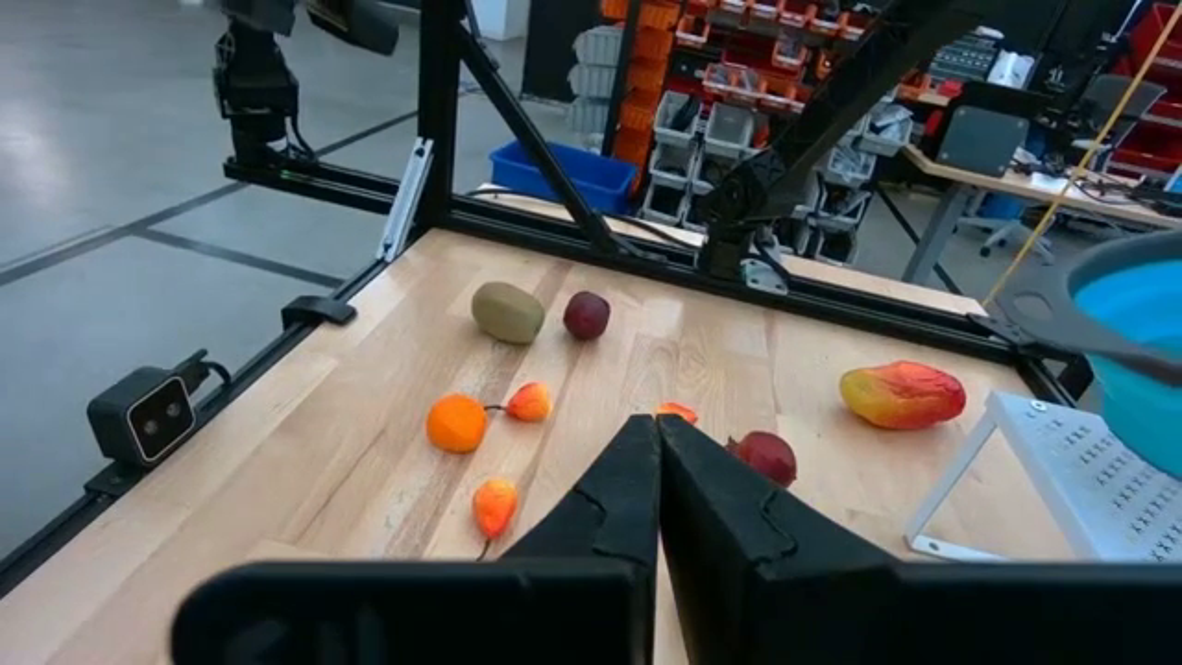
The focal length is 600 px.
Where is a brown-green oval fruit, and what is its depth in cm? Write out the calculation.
Location: (506, 311)
Endpoints: (473, 296), (538, 328)
Apparent size = sqrt((538 - 473)**2 + (328 - 296)**2) = 72 px
Actual size ~ 6.8 cm
Depth = focal length * actual size / apparent size = 600 * 6.8 / 72 = 56.7 cm
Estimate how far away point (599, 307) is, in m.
0.576
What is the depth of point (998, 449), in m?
0.556
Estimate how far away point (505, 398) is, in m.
0.499
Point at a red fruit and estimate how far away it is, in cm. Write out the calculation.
Location: (588, 311)
Endpoints: (579, 339), (593, 295)
Apparent size = sqrt((593 - 579)**2 + (339 - 295)**2) = 46 px
Actual size ~ 4.4 cm
Depth = focal length * actual size / apparent size = 600 * 4.4 / 46 = 57.4 cm
